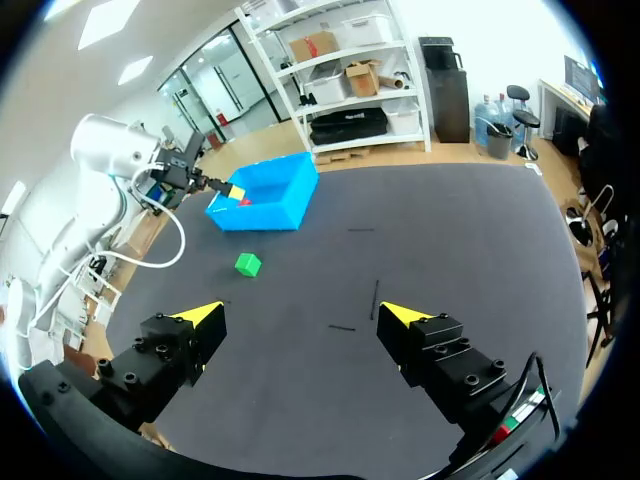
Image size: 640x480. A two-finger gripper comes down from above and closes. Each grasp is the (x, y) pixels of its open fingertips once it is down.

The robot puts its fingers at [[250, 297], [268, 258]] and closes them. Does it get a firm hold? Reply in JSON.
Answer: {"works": false, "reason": "misses"}

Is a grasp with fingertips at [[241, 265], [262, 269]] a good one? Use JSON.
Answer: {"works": true}

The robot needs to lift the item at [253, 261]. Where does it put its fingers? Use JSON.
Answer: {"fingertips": [[237, 279], [266, 256]]}

